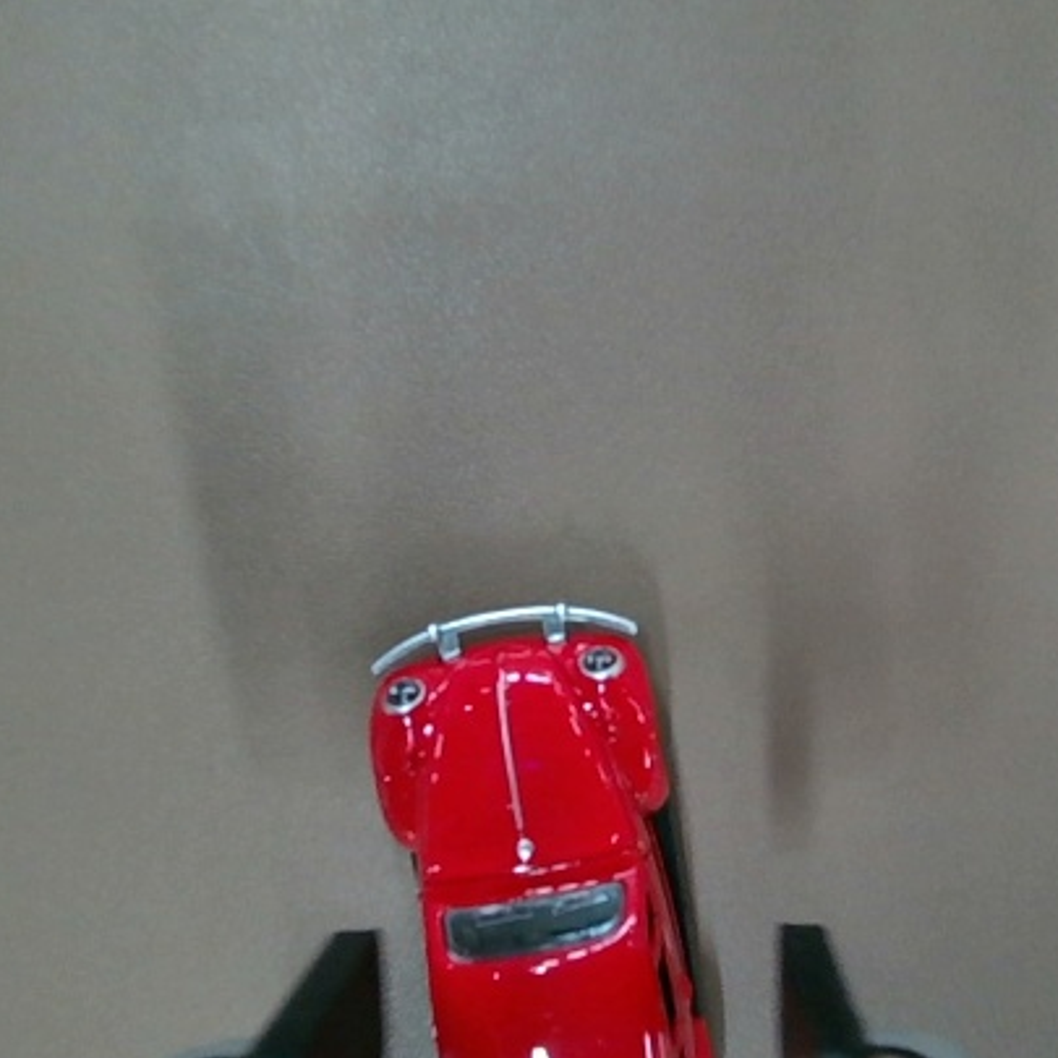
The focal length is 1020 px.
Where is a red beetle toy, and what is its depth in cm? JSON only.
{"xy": [518, 761], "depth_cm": 14.9}
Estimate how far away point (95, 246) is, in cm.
15.9
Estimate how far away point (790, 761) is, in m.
0.177
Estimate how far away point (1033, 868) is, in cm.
18.2
